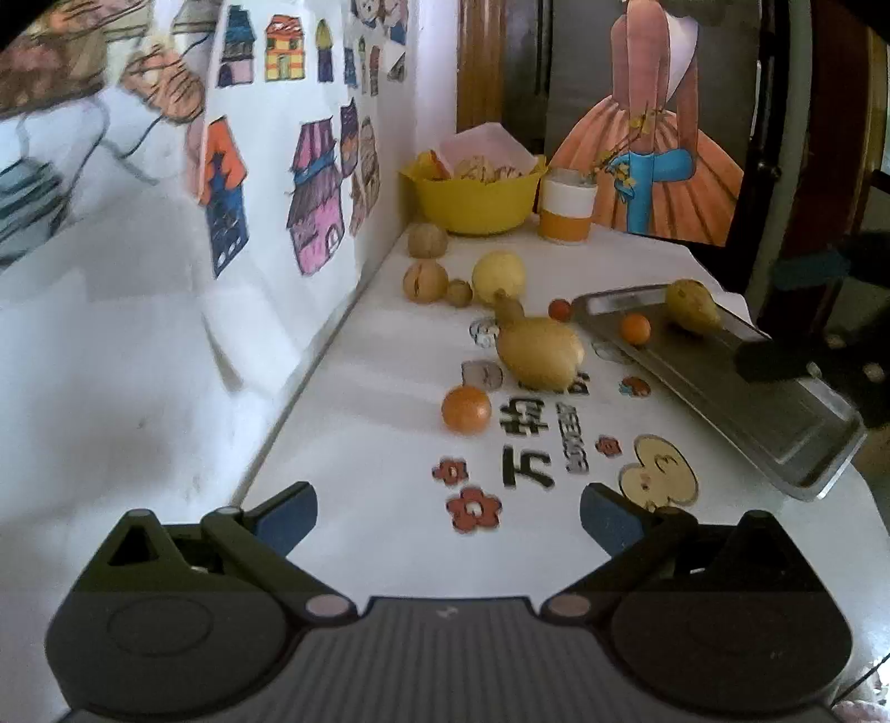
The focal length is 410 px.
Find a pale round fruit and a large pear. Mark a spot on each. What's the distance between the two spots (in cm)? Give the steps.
Pale round fruit: at (499, 277), depth: about 37.5 cm
Large pear: at (536, 348), depth: about 27.7 cm
Gap across the image: about 7.6 cm
Depth gap = 37.5 - 27.7 = 9.8 cm
Straight-line distance = sqrt(gap across the image^2 + depth gap^2) = sqrt(7.6^2 + 9.8^2) = 12.4 cm
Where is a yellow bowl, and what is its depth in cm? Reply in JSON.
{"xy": [472, 195], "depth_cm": 49.3}
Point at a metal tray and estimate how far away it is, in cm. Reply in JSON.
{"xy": [778, 423], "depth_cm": 26.9}
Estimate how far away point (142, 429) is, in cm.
13.8
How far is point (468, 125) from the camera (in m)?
0.593
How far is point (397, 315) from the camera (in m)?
0.389
